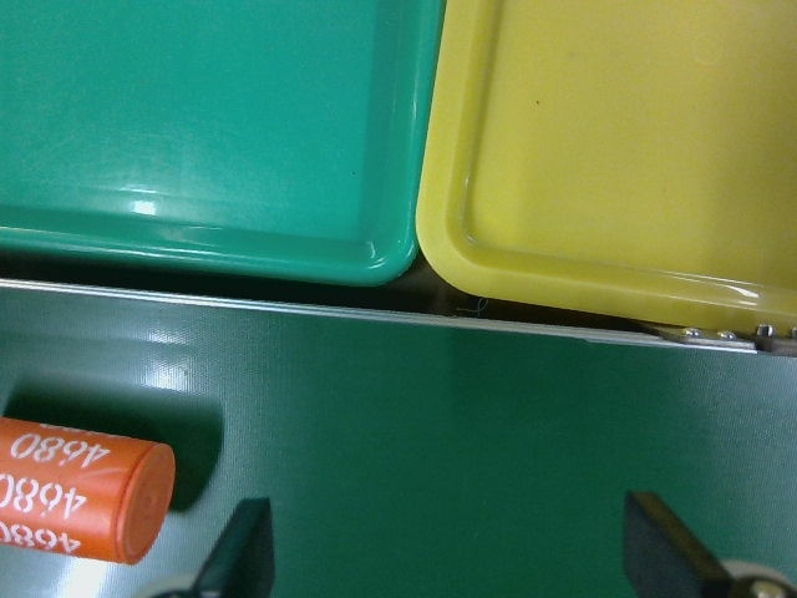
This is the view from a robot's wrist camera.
right of the claw: the orange cylinder at <84, 492>?
No

How should I move, left or right, to get my gripper in line with the yellow tray at <610, 165>?
Right

Could you estimate how far the orange cylinder at <84, 492> is from the camera? Report lengths in inches. Roughly is fine. Don't use digits.
Eight inches

Seen from my wrist camera, is the yellow tray at <610, 165> above or below my line, and how far? Report lengths in inches. Roughly is fine. Don't use digits.
Four inches up

How far forward until the jaws are level with the yellow tray at <610, 165>? Report lengths in inches. Roughly is fine. Don't use digits.
Six inches

